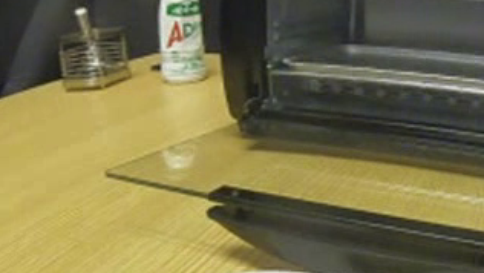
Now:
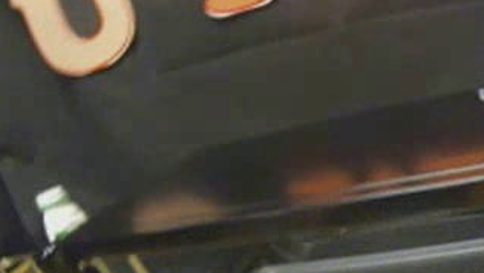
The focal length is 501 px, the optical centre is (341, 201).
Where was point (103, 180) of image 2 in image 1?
hidden
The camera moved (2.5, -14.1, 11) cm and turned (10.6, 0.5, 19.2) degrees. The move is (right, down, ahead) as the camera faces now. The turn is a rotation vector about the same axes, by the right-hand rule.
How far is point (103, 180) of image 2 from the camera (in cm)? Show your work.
Match in image 1: hidden, so can't triangulate
Estimated depth ≈ 85.7 cm
